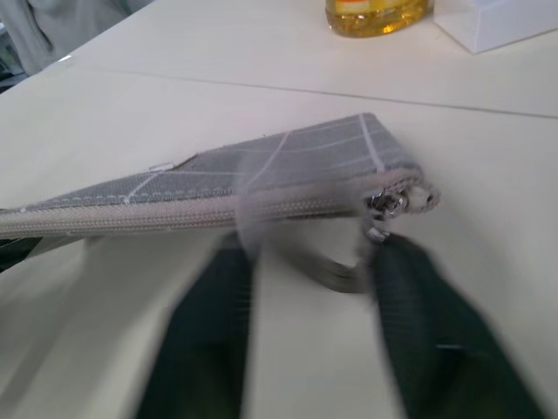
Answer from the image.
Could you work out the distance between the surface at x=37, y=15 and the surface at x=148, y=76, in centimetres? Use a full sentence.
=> The Euclidean distance from the surface at x=37, y=15 to the surface at x=148, y=76 measures 96.8 centimeters.
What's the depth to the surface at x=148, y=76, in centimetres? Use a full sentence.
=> The estimated depth of the surface at x=148, y=76 from the camera is 41.2 centimeters.
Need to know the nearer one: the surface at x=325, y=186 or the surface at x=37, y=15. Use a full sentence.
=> Between the surface at x=325, y=186 and the surface at x=37, y=15, the one that comes first in depth is the surface at x=325, y=186.
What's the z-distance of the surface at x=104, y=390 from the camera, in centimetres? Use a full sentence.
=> The surface at x=104, y=390 has a depth from the camera of 16.1 centimeters.
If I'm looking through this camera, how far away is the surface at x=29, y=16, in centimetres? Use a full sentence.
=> From where the picture was taken, the surface at x=29, y=16 is about 104.8 centimeters away.
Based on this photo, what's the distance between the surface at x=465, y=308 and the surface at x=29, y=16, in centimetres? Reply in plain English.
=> Straight-line distance, the surface at x=465, y=308 to the surface at x=29, y=16: 140.0 centimeters.
